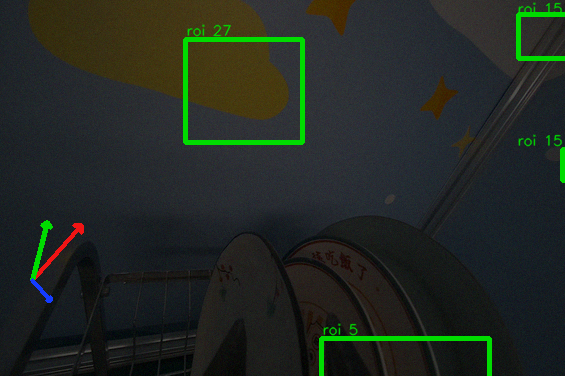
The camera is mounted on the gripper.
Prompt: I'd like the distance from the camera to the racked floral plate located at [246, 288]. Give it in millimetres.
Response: From the viewpoint of this photo, the racked floral plate located at [246, 288] is 175 millimeters away.

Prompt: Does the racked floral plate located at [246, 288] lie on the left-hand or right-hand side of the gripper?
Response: With the gripper as reference, the racked floral plate located at [246, 288] sits to the left.

